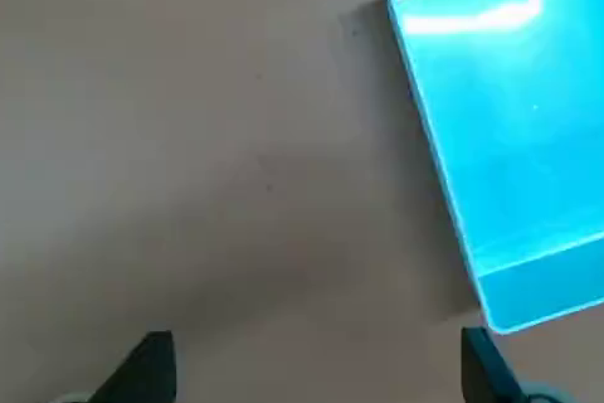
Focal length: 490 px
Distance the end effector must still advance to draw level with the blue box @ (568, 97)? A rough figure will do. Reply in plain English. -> Counting only the direction the gripper points, the blue box @ (568, 97) is ahead of the jaw tips by 0.34m.
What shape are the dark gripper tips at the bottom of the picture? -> They look roughly triangular, each with a slanted edge.
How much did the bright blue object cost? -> Can't tell from the photo.
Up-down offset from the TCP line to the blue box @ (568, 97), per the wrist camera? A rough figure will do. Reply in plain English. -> On the wrist cam picture, the blue box @ (568, 97) is away from where the fingers aim, vertically, by 0.08m up.
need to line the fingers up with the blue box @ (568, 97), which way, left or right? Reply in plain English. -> The lateral correction needed for the blue box @ (568, 97) is to the right.
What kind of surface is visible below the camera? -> It's a plain, brownish-grey surface with a few small dark specks.
